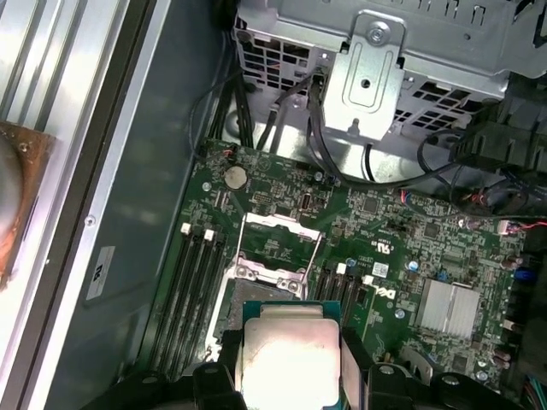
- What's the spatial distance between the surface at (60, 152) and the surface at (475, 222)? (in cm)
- about 40 cm
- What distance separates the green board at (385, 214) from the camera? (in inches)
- about 12 in
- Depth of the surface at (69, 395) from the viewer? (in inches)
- about 8 in
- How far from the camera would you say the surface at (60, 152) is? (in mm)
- about 329 mm
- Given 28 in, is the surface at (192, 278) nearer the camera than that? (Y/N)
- Y
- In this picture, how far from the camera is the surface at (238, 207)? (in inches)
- about 12 in
